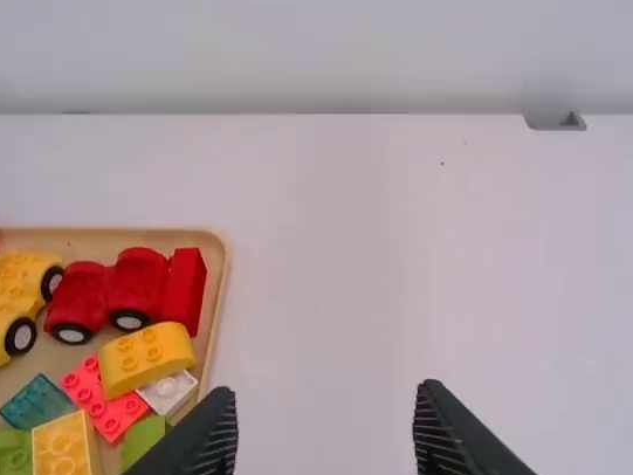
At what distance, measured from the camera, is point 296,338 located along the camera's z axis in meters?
0.351

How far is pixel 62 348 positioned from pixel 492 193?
400mm

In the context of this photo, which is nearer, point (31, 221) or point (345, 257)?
point (345, 257)

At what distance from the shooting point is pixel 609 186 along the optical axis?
45.1cm

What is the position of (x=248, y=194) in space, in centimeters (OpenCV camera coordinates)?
(-6.7, -4.2, 45.2)

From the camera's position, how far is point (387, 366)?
0.334 meters

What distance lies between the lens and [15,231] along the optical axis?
416 mm

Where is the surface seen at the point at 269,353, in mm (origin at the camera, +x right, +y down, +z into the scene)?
(-35, 88, 343)

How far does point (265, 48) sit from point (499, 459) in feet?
1.672

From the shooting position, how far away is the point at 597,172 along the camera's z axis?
0.464m

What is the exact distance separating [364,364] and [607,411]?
171mm

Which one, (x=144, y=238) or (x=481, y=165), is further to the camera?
(x=481, y=165)

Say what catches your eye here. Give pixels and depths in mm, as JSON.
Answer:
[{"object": "red block", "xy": [184, 289], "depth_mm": 345}, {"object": "arched yellow block", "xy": [148, 359], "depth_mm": 302}, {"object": "white block", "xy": [169, 392], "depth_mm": 310}, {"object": "translucent teal block", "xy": [38, 403], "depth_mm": 294}]

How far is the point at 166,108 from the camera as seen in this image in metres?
0.566

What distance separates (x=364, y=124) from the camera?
1.713ft

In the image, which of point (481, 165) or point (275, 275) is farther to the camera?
point (481, 165)

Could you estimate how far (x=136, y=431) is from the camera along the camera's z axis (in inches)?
11.08

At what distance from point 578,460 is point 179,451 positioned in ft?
1.034
